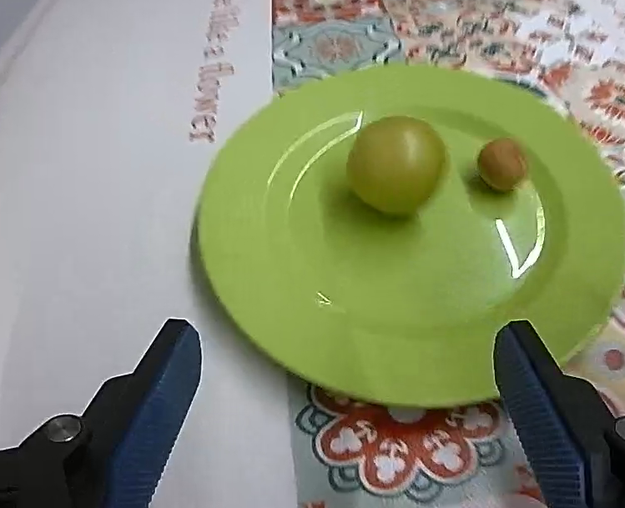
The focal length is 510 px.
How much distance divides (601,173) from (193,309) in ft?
0.735

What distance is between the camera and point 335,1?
41.4 cm

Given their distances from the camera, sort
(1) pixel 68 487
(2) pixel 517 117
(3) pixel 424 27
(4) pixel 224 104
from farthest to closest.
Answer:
(3) pixel 424 27 → (4) pixel 224 104 → (2) pixel 517 117 → (1) pixel 68 487

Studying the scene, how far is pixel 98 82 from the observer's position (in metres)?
0.373

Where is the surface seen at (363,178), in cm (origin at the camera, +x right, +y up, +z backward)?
(2.3, 3.5, -23.2)

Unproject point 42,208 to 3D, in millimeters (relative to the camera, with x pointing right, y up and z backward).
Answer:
(-171, 25, -293)

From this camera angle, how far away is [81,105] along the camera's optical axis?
35.6 centimetres

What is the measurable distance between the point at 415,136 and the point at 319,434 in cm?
13.7

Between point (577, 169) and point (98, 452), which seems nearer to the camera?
point (98, 452)

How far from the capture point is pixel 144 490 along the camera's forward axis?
3.33 inches

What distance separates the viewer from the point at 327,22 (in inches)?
15.42

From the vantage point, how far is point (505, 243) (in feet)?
0.795

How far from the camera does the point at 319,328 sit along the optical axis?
8.51 inches

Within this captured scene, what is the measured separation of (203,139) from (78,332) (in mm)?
145

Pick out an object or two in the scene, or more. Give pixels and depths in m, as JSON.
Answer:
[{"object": "yellow-green pear", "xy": [395, 163], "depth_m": 0.224}, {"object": "small brown kiwi", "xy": [501, 163], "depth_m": 0.248}, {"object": "green plate", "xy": [354, 297], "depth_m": 0.233}]

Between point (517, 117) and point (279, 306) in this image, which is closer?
point (279, 306)

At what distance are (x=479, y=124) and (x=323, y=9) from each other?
202mm

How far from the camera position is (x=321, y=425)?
0.205m
